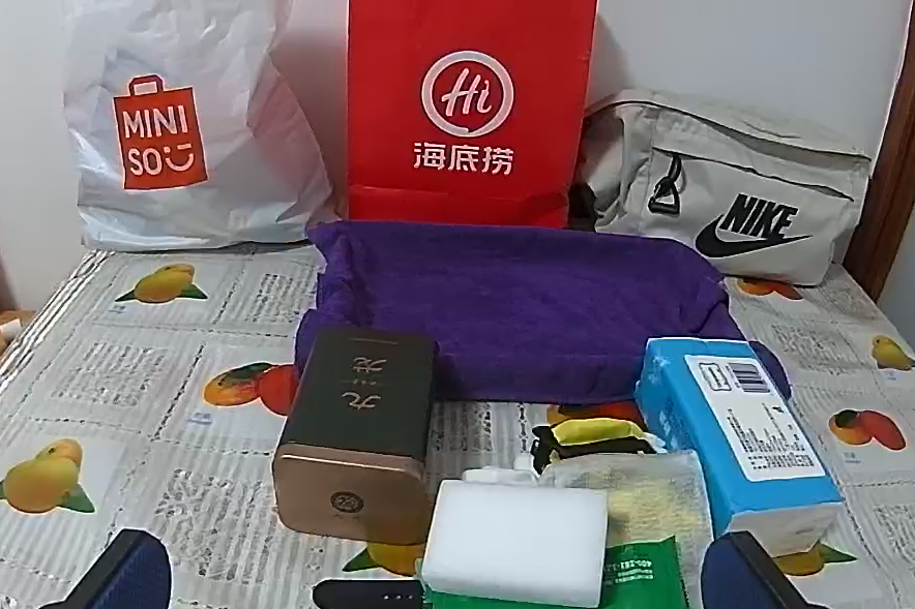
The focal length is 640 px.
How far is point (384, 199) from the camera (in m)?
0.626
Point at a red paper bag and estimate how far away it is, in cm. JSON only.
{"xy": [469, 92], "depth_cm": 55.6}
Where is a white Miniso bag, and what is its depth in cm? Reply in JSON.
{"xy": [169, 92], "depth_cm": 46.5}
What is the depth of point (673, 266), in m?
0.591
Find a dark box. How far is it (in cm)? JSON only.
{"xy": [354, 442], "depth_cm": 32.6}
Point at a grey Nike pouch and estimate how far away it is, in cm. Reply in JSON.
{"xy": [727, 193], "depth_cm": 59.3}
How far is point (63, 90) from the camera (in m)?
0.499
